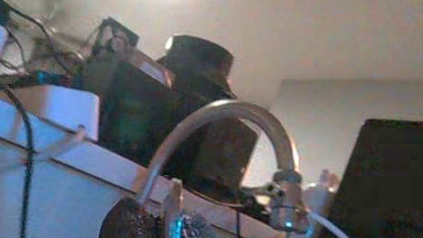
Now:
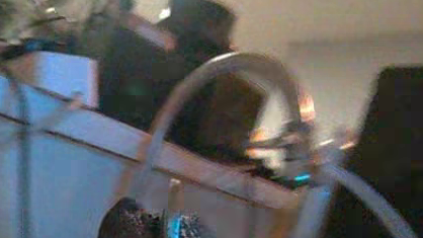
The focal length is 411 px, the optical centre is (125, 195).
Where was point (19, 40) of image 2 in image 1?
[28, 71]
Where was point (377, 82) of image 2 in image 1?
[361, 130]
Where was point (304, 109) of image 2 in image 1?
[292, 161]
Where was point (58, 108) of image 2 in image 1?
[62, 139]
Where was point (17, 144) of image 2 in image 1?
[21, 171]
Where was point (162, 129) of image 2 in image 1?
[159, 164]
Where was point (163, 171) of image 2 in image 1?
[157, 203]
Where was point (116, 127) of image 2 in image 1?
[115, 159]
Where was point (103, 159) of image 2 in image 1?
[100, 189]
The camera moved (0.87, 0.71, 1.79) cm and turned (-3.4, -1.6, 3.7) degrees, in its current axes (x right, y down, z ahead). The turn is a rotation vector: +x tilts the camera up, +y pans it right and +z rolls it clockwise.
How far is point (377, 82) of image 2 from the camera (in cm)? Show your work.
Same point in image 1: (361, 130)
Lens distortion: small
Corrected for the turn = (361, 130) rotated by (3.4, 1.6, -3.7) degrees = (374, 87)
Shift in y = 87 - 82 = 5 px, too small to triangulate
Estimated depth ≈ 58.0 cm
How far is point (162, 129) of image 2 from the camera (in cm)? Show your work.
Same point in image 1: (159, 164)
Lens distortion: small
Corrected for the turn = (159, 164) rotated by (3.4, 1.6, -3.7) degrees = (168, 137)
Shift in y = 137 - 129 = 8 px, too small to triangulate
Estimated depth ≈ 47.9 cm
